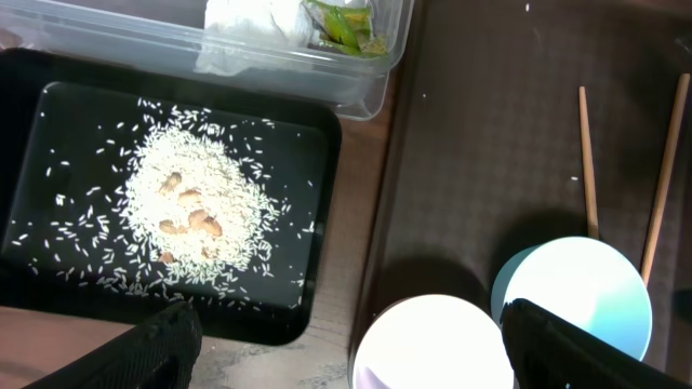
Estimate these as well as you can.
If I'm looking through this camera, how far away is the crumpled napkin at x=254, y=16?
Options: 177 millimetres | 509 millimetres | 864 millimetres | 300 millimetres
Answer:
300 millimetres
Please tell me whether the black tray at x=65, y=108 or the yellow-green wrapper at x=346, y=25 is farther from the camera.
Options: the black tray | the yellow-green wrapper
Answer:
the black tray
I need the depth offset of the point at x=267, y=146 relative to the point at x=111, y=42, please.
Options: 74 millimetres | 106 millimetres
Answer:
74 millimetres
